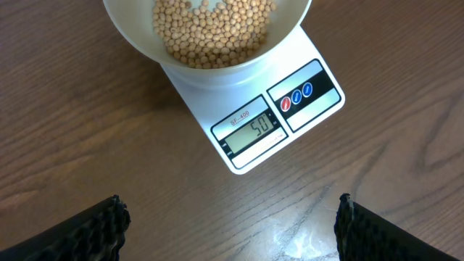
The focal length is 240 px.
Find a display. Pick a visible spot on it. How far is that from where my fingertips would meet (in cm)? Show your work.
Where the fingertips would meet: at (231, 214), depth ≈ 9.5 cm
Display: at (259, 126), depth ≈ 25.4 cm
Ahead = object depth − fingertip depth = 25.4 − 9.5 = 15.9 cm
Right of the fingertips ≈ 2.9 cm
Down from the fingertips ≈ -3.8 cm
Straight-line distance = √(ahead² + right² + down²) = √(15.9² + 2.9² + (-3.8)²) = 16.6 cm
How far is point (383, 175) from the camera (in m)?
0.27
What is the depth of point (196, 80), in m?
0.24
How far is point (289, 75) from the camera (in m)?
0.25
